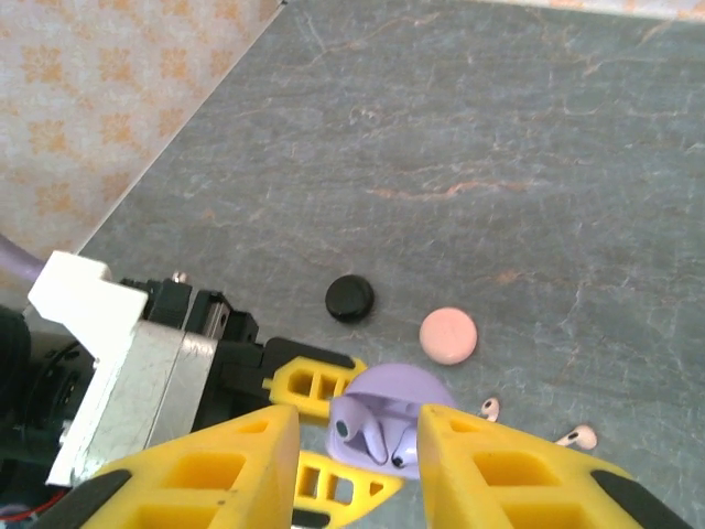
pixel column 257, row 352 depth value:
17.6 cm.
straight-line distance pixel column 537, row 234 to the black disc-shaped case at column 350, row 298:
18.5 cm.
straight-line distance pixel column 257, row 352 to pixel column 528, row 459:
12.6 cm.
